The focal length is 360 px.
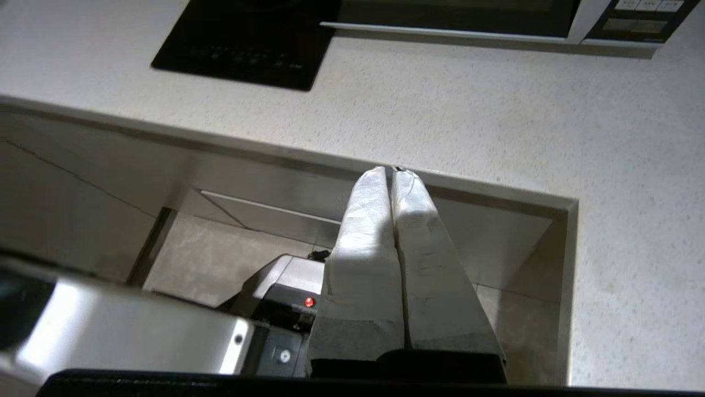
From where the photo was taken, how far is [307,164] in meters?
0.566

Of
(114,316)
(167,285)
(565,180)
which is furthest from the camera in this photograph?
(167,285)

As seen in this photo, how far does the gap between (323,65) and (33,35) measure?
0.669 m

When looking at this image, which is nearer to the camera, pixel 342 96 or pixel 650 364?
pixel 650 364

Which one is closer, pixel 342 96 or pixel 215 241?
pixel 342 96

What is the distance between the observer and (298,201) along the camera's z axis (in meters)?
0.784

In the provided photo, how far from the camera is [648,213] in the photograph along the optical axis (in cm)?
40.6

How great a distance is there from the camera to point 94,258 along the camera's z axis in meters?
1.194

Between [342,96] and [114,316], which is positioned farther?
[342,96]

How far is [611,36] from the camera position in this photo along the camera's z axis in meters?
0.467

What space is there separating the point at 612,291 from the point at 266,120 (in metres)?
0.501

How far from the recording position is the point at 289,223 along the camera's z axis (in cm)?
102.2

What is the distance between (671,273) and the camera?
38.5cm

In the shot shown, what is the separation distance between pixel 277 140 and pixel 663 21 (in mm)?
522

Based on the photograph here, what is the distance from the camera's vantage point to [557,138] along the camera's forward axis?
456 mm

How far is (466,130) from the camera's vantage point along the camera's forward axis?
1.584 feet

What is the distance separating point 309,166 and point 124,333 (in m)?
0.346

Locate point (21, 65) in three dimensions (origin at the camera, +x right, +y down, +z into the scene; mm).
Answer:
(-677, -270, 715)

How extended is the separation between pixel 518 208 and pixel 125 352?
475 mm

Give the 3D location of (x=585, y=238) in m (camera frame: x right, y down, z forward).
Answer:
(0.267, 0.046, 0.410)

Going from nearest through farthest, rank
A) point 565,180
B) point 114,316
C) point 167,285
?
1. point 114,316
2. point 565,180
3. point 167,285

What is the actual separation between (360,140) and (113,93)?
0.475 meters

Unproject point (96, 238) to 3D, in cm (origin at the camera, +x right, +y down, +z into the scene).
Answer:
(-86.6, 13.2, 117.6)
